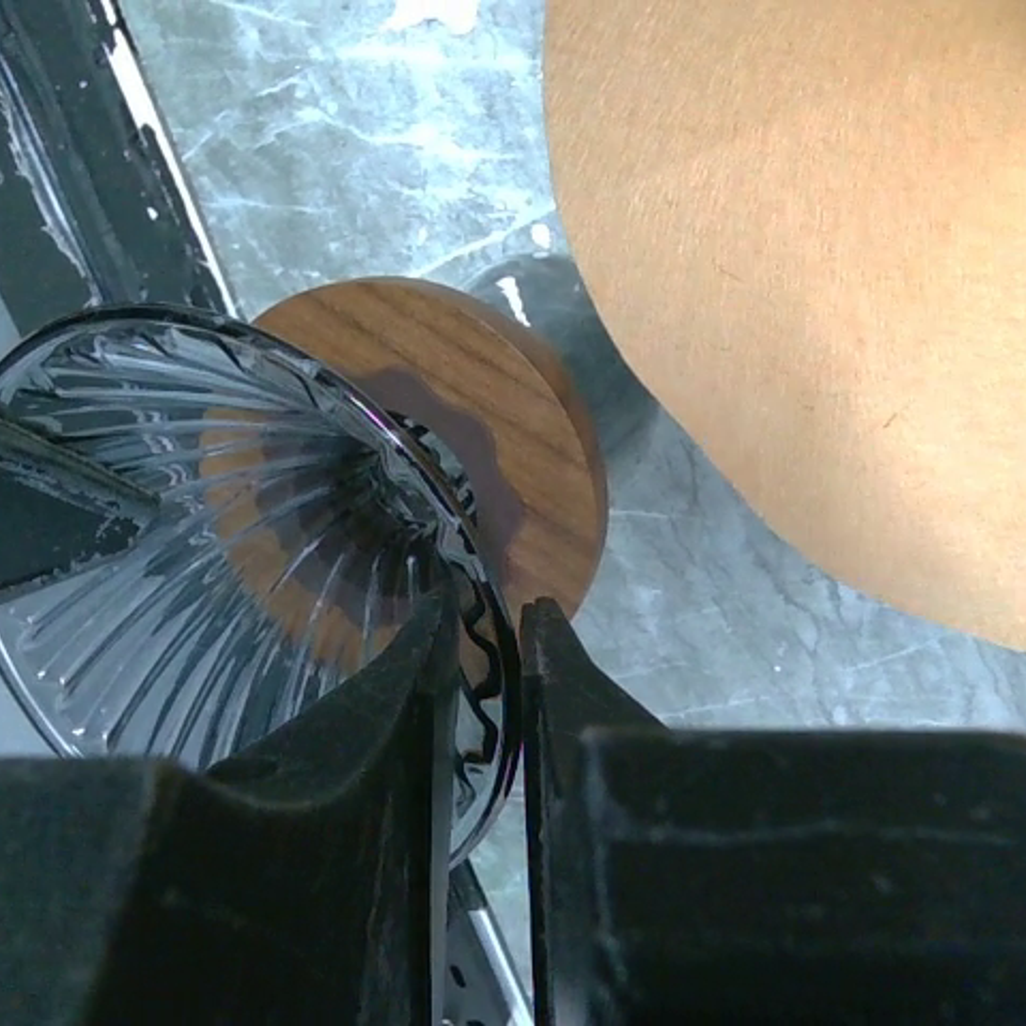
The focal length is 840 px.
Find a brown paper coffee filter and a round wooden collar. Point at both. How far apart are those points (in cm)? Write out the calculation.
Brown paper coffee filter: at (883, 236), depth: about 9.5 cm
Round wooden collar: at (437, 358), depth: about 17.2 cm
Gap in the image plane: about 5.9 cm
Depth gap = 17.2 - 9.5 = 7.7 cm
Distance = sqrt(gap in the image plane^2 + depth gap^2) = sqrt(5.9^2 + 7.7^2) = 9.7 cm
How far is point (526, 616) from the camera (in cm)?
12.8
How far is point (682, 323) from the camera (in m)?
0.083
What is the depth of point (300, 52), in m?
0.303
